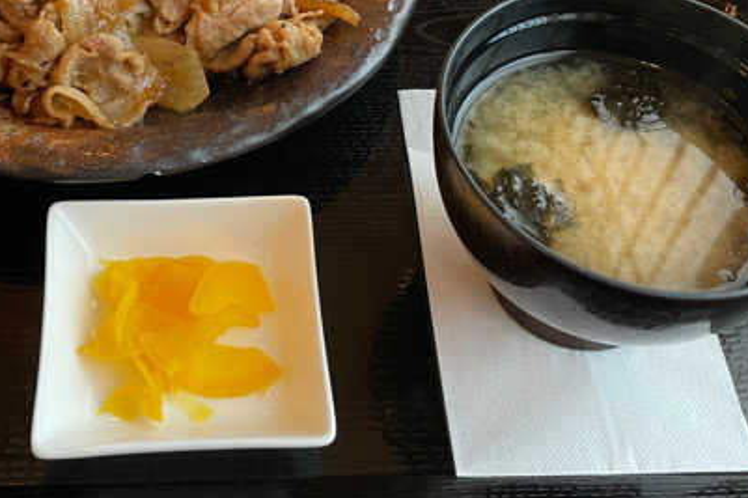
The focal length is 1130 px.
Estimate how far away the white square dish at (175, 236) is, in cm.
34.6
